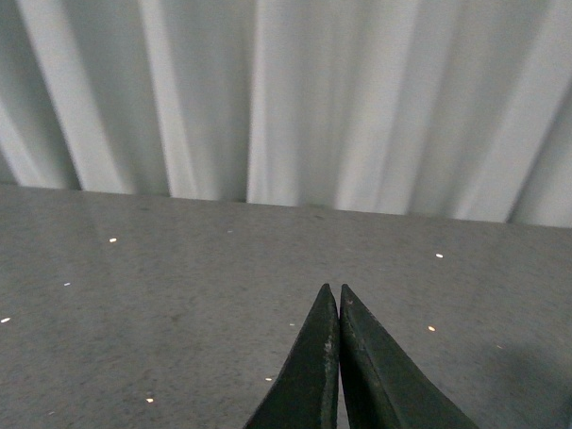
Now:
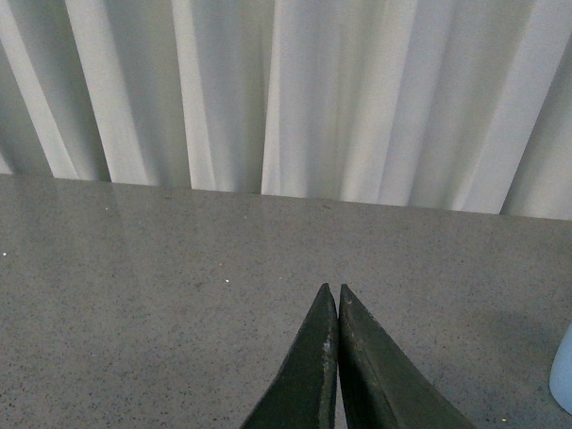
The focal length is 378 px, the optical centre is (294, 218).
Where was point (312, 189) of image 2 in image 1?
[304, 196]
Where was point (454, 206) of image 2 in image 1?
[458, 215]
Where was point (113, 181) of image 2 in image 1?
[85, 190]
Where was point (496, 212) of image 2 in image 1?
[503, 221]
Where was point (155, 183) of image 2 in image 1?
[131, 192]
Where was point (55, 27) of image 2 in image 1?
[6, 19]
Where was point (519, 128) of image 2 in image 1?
[531, 132]
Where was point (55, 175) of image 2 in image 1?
[22, 184]
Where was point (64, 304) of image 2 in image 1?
[22, 344]
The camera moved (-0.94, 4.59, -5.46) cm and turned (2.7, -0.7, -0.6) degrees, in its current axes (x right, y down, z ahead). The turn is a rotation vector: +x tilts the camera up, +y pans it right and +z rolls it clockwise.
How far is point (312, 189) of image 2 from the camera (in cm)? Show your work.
Same point in image 1: (304, 196)
Lens distortion: small
Without the rotation = (304, 196) rotated by (-2.7, 0.7, 0.6) degrees = (309, 214)
Shift in y = 214 - 189 = 25 px
Pixels from centre = 214 - 218 = -4 px
Depth = (focal length * move down - pixels from centre * move ahead) / shift = (378 * 4.59 - (-4) * (-5.46)) / 25 = (1735.02 - 21.84) / 25 = 1713.18 / 25 = 68.5 cm
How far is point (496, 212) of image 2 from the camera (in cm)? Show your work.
Same point in image 1: (503, 221)
Lens distortion: small
Without the rotation = (503, 221) rotated by (-2.7, 0.7, 0.6) degrees = (509, 241)
Shift in y = 241 - 212 = 29 px
Pixels from centre = 241 - 218 = 23 px
Depth = (focal length * move down - pixels from centre * move ahead) / shift = (378 * 4.59 - 23 * (-5.46)) / 29 = (1735.02 - (-125.58)) / 29 = 1860.6 / 29 = 64.2 cm
